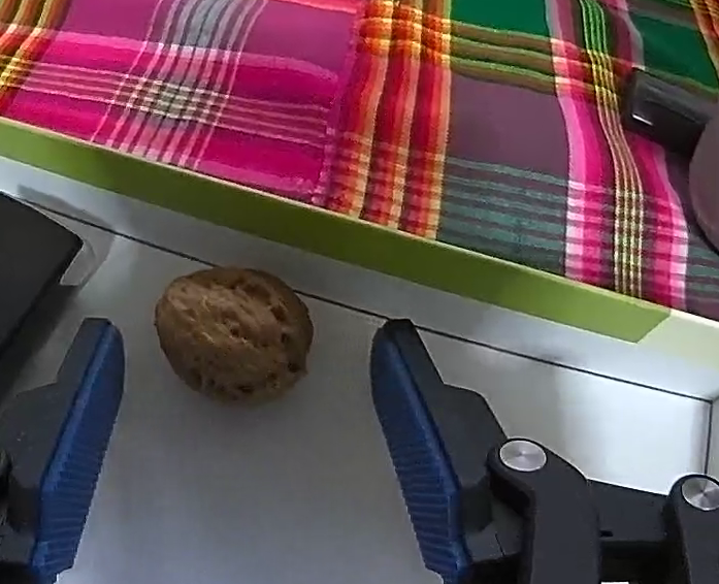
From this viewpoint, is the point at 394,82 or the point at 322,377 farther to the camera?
the point at 394,82

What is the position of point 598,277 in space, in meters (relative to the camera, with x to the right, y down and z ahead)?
(0.064, -0.002, 0.161)

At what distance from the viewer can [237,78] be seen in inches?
6.86

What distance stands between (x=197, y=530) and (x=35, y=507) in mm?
56

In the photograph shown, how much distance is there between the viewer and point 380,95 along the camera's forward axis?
0.177 metres

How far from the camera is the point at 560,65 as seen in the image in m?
0.195

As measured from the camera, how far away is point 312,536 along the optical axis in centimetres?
12.4

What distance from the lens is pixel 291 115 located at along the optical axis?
0.560 ft

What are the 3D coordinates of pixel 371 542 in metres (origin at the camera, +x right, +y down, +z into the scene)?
(0.004, 0.052, 0.125)

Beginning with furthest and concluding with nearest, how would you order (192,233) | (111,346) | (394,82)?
1. (394,82)
2. (192,233)
3. (111,346)

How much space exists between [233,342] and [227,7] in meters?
0.128

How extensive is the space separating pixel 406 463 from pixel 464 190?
86 mm

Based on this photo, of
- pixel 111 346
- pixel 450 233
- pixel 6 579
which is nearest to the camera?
pixel 6 579

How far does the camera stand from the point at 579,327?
127mm

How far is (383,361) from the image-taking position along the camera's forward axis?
0.376 ft

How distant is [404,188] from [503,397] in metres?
0.060

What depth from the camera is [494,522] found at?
80 millimetres

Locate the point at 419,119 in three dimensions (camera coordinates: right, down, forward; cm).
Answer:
(1.8, -4.8, 17.5)

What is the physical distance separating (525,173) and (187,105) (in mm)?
97

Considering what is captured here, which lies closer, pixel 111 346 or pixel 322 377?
pixel 111 346

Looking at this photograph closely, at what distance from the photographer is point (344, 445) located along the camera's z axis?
0.133m

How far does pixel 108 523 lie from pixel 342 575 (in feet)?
0.159

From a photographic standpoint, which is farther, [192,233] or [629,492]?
[192,233]
